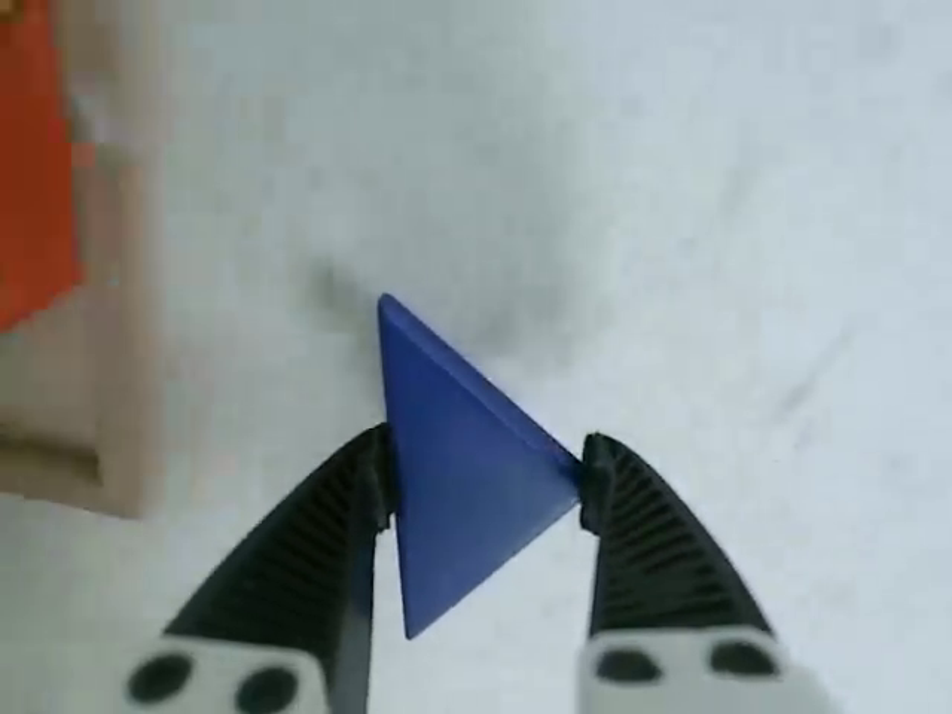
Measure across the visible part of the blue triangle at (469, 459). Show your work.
Physical size ≈ 3.1 cm
Edges: (398, 466), (567, 451)
Apparent size = sqrt((567 - 398)^2 + (466 - 451)^2) = 170 px
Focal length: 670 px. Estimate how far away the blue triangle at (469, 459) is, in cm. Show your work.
Distance = focal length * physical size / apparent size = 670 * 3.1 / 170 = 12.2 cm
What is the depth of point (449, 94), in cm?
11.4
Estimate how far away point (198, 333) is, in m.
0.141
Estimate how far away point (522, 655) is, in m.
0.187
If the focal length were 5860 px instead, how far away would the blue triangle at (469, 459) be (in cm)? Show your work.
Distance = focal length * physical size / apparent size = 5860 * 3.1 / 170 = 106.9 cm
